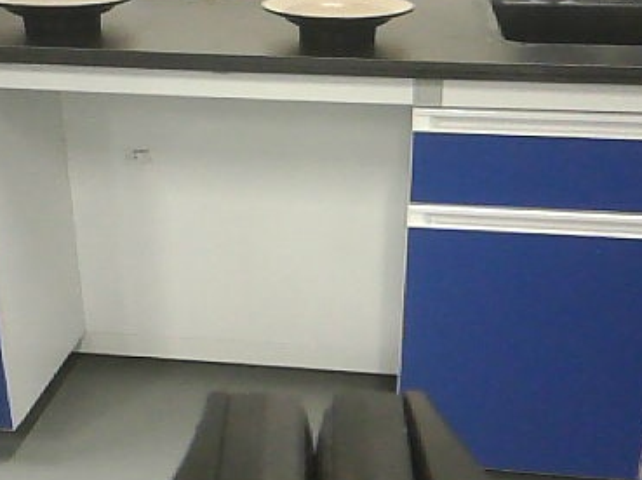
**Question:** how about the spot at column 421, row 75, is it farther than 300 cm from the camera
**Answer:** No.

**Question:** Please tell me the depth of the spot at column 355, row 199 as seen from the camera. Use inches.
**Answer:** 65.8 in.

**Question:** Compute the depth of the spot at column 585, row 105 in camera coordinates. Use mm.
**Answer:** 1178 mm.

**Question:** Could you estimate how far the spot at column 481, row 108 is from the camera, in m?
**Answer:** 1.203 m.

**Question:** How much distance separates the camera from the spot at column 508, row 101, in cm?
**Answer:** 119.1 cm.

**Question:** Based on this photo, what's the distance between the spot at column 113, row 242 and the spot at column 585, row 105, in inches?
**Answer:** 39.3 in.

